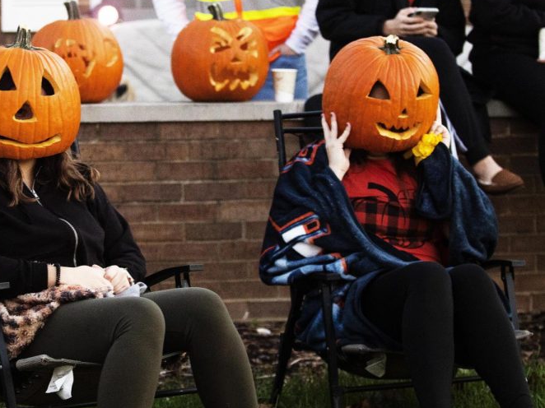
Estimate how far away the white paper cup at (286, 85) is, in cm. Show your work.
Opposite edges: (284, 68), (284, 103)
Physical size ~ 15.6 cm
Apparent size = 103 - 68 = 35 px
Focal length ~ 1140 px
Depth = focal length * physical size / apparent size = 1140 * 15.6 / 35 = 508.1 cm
